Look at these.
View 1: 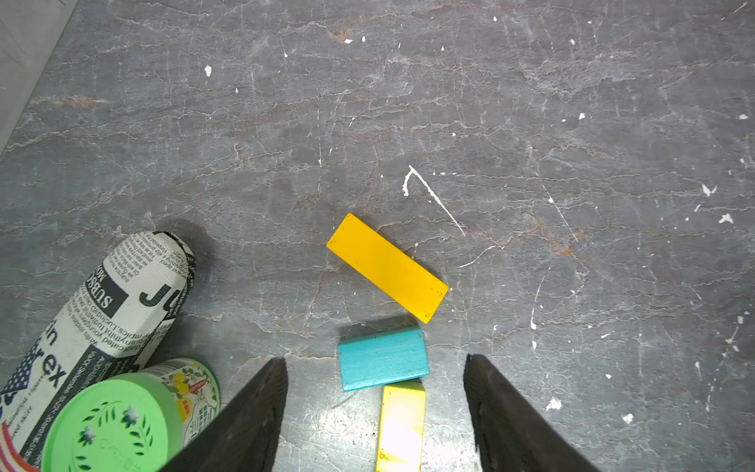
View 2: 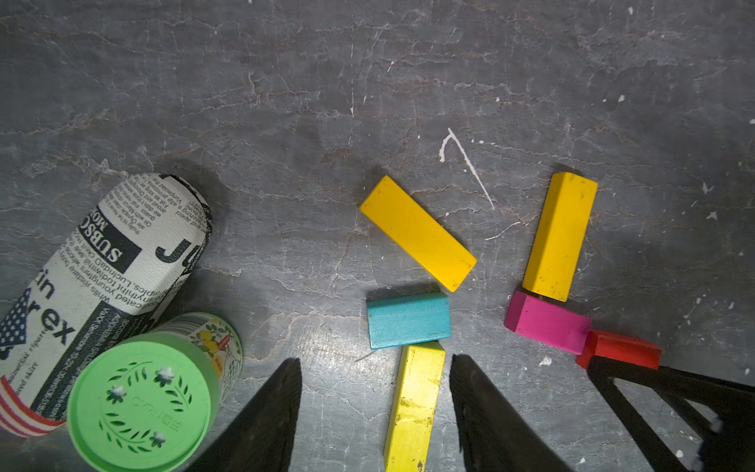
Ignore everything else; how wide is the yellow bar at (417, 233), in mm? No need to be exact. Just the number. 30
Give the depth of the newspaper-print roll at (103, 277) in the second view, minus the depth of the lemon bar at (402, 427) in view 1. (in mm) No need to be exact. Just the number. -34
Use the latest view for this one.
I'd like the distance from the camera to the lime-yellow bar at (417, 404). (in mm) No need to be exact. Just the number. 195
